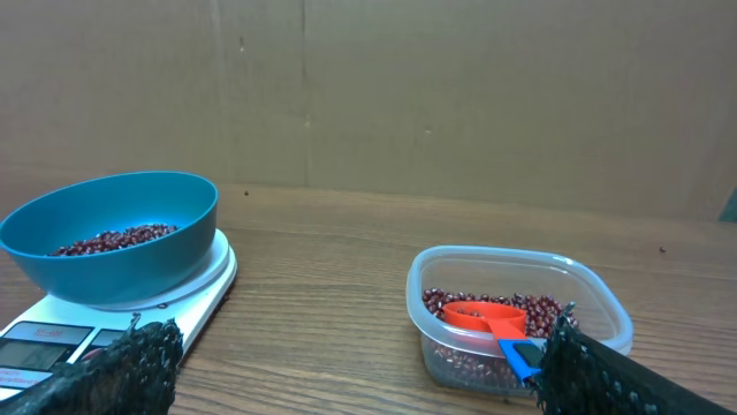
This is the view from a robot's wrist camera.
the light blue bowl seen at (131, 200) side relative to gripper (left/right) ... Left.
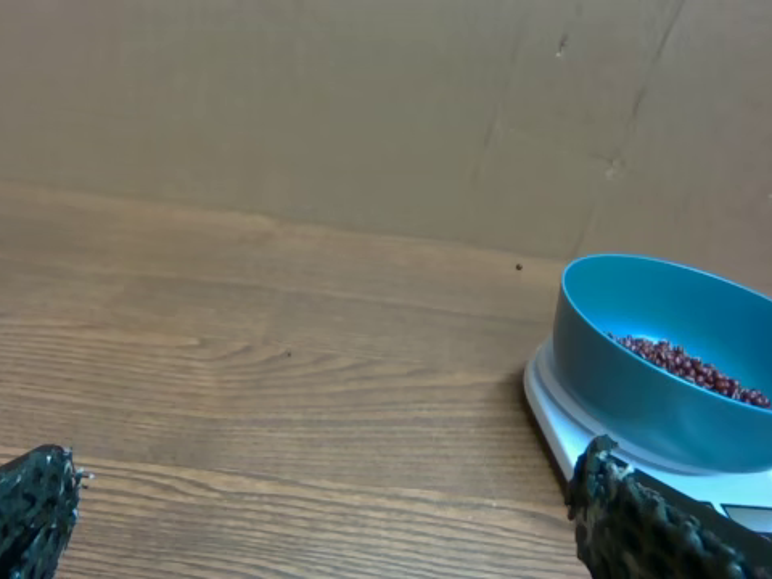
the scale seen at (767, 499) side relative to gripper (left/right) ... Right.
